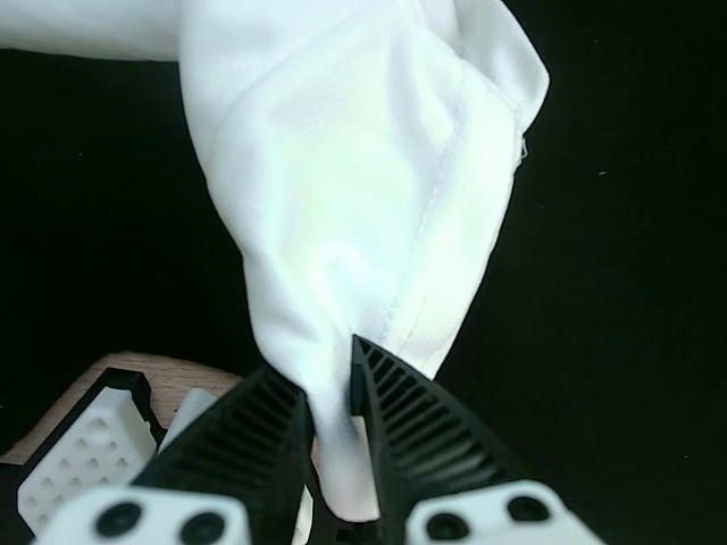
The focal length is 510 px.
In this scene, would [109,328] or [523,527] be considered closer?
[523,527]

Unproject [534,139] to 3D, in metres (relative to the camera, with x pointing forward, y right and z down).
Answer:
(0.185, 0.063, -0.045)

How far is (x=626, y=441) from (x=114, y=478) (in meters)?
0.214

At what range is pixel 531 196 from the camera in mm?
192

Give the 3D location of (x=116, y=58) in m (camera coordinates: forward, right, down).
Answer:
(0.164, -0.076, -0.065)

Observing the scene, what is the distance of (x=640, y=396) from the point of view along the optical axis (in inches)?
8.78

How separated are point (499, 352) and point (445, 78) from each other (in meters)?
0.110

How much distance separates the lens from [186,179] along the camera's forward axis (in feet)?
0.586

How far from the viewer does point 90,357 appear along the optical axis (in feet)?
0.642

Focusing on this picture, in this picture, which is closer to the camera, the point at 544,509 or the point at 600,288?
the point at 544,509

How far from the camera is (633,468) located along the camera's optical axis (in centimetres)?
23.4

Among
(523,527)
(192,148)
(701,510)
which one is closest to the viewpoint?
(523,527)

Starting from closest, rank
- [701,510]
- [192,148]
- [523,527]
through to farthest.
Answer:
[523,527], [192,148], [701,510]

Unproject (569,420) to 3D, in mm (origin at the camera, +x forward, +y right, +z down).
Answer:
(223, 91, 67)

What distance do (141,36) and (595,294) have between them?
18.6cm

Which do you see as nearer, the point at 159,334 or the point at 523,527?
the point at 523,527

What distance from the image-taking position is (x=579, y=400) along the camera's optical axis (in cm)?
22.1

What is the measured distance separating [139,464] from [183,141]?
124 millimetres

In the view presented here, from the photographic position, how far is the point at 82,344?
193 mm

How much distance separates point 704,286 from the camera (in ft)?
0.688

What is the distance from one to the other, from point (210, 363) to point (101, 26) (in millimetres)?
122

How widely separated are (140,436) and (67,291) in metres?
0.063

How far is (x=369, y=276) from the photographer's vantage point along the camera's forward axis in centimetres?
14.7
